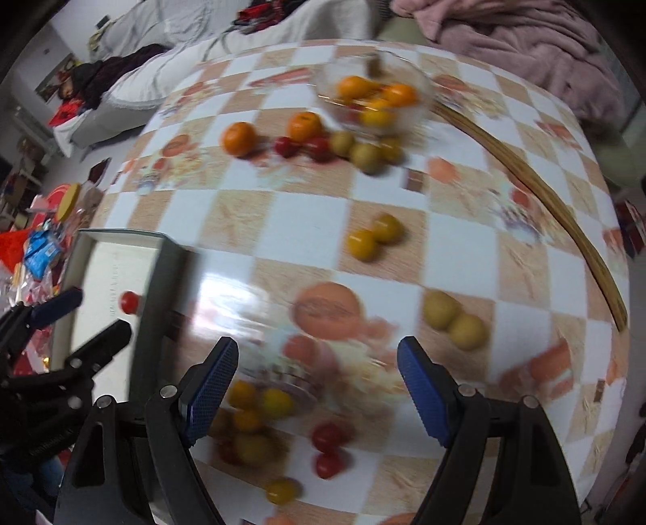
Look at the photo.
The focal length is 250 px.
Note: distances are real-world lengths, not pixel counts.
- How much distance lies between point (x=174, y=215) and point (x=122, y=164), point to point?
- About 22.4 centimeters
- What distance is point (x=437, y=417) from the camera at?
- About 6.7 centimeters
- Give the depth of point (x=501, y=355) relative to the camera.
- About 14.4 centimeters
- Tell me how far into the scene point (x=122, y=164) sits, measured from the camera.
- About 29.1 centimeters
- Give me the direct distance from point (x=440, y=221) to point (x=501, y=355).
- About 11.8 centimeters
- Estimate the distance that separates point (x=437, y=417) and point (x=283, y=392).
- About 11.3 centimeters
